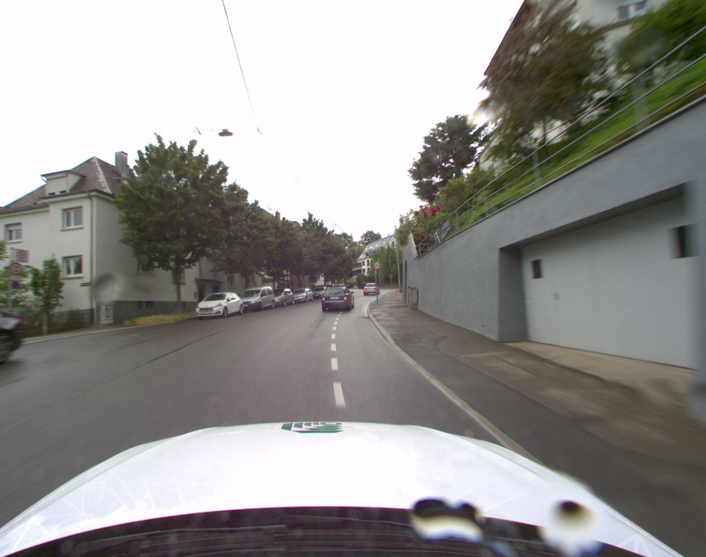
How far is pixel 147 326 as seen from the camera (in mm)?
15355

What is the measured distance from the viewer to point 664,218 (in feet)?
18.4

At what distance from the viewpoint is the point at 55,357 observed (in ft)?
24.3

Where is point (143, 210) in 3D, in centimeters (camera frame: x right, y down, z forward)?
(-1112, -357, 1828)

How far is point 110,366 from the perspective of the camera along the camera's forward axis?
6503 millimetres

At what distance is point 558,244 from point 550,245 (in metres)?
0.29

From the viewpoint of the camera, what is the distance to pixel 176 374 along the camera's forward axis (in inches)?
237

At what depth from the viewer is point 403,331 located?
11253mm

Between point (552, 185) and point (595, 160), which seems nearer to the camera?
point (595, 160)

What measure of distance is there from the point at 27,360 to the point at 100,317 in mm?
13787

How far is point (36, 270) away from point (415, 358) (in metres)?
20.0

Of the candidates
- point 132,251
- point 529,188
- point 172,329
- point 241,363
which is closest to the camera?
point 241,363

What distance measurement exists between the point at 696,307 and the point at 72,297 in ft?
79.8

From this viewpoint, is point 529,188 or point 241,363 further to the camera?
point 529,188

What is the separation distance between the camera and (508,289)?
9.35 metres

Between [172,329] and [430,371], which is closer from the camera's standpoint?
[430,371]

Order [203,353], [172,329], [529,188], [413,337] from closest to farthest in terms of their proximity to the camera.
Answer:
[203,353] → [529,188] → [413,337] → [172,329]

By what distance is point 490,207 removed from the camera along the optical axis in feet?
34.2

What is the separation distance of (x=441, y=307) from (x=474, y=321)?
3400 mm

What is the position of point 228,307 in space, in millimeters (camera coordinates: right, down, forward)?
(-7362, 1655, 20861)

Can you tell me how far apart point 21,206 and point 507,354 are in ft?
95.2

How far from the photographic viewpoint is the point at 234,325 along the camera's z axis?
44.8 feet

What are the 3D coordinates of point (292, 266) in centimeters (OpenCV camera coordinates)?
(-769, -145, 4491)
